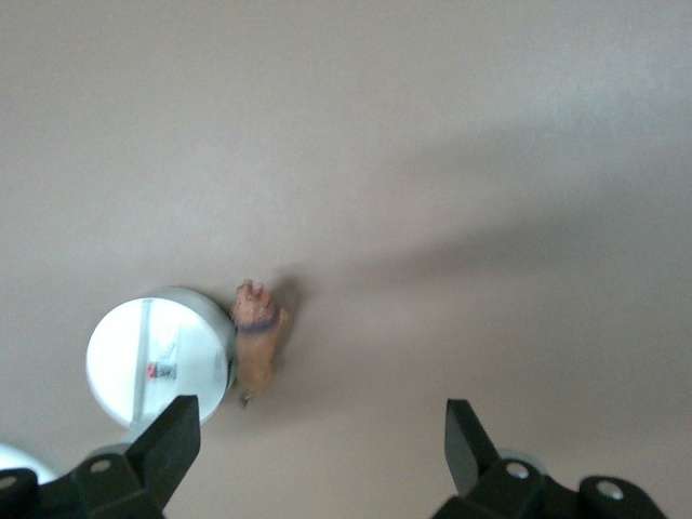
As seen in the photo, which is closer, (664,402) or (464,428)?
(464,428)

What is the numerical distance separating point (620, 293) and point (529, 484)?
317 mm

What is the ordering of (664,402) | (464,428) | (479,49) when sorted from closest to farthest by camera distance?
(464,428) < (479,49) < (664,402)

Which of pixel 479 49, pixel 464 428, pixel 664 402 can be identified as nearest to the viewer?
pixel 464 428

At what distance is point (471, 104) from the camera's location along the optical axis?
33.1cm

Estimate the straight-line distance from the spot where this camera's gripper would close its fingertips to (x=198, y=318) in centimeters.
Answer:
20.5

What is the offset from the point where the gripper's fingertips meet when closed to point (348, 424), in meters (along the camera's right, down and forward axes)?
(0.010, 0.085, 0.219)

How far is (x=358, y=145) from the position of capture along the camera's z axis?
340 mm

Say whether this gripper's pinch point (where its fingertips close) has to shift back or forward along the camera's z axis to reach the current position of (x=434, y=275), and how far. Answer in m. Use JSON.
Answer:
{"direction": "forward", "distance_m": 0.193}

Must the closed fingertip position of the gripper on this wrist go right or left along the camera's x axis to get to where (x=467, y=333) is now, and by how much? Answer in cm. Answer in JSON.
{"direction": "right", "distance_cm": 11.3}

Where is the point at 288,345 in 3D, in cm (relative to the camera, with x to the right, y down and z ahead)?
(-5.4, 7.2, 37.3)

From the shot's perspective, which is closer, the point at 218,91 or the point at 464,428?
the point at 464,428

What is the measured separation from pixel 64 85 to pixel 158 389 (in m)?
0.263

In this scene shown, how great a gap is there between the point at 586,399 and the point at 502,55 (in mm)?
301

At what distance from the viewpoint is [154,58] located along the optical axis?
33.4 cm

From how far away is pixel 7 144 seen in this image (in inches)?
13.73

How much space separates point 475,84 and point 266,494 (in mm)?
410

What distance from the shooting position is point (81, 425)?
15.47 inches

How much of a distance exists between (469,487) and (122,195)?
0.349 meters

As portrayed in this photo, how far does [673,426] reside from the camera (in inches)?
14.64

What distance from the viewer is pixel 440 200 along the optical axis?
1.135 ft

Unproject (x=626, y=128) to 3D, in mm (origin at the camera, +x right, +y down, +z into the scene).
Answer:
(220, -108, 329)

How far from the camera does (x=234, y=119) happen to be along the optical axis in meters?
0.340

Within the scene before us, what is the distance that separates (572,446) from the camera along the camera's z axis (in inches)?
14.90

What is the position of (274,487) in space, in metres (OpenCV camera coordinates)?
(-0.072, 0.213, 0.397)

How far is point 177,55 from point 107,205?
0.453 ft

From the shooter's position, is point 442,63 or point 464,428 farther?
point 442,63
